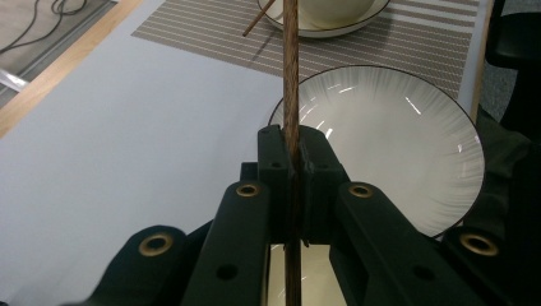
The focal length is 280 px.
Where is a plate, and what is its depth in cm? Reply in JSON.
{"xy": [397, 128], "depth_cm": 27.4}
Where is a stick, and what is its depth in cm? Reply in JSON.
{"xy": [291, 274], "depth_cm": 9.2}
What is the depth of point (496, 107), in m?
0.980
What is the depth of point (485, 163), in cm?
21.9
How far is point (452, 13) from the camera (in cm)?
36.5
